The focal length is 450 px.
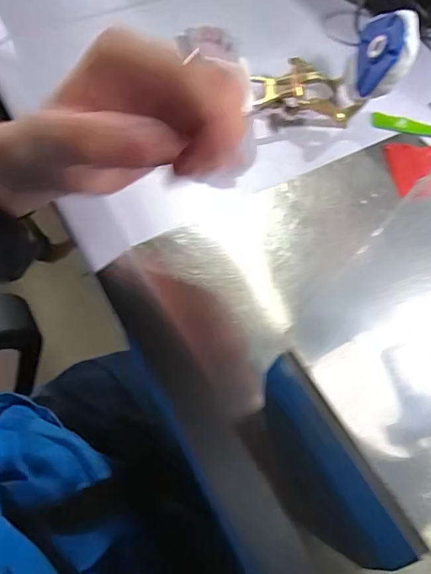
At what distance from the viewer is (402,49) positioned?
1.089ft

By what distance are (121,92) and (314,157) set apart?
0.20 metres

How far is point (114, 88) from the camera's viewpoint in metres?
0.23

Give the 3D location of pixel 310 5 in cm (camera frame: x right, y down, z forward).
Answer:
(12.4, -35.1, 56.5)

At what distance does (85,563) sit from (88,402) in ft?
0.58

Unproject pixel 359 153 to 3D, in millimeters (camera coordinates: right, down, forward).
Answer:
(125, -114, 373)

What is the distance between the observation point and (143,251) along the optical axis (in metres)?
0.33

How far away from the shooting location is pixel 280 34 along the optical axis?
64.0 cm

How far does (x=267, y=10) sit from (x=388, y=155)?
350 mm

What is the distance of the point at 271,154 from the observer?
381 mm

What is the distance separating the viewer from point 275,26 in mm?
625

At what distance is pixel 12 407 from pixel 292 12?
1.868 feet

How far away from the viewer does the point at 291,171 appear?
0.37m

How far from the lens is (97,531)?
35.2cm

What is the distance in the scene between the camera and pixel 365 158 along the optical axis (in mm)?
365

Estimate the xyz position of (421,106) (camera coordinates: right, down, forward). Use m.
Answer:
(0.193, -0.168, 0.400)
